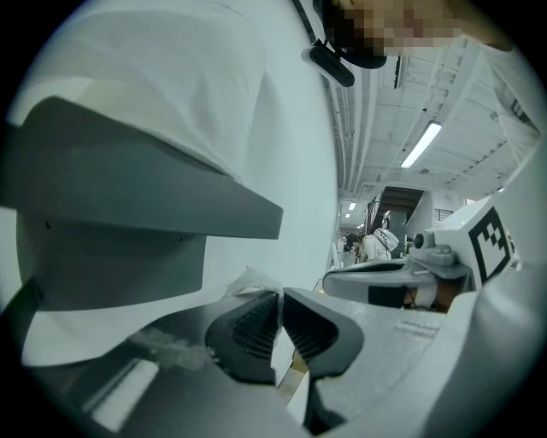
The picture puts the thin tissue sheet at column 247, row 280 at a depth of 4.2 inches.
The camera sees the spot at pixel column 277, row 252 at a depth of 12.3 inches.
The spot at pixel column 344, row 168 is more remote from the camera than the spot at pixel column 188, row 274 by 89.7 inches.
Of the spot at pixel column 269, row 273 and the spot at pixel column 202, row 284, the shallower in depth is the spot at pixel column 202, row 284.
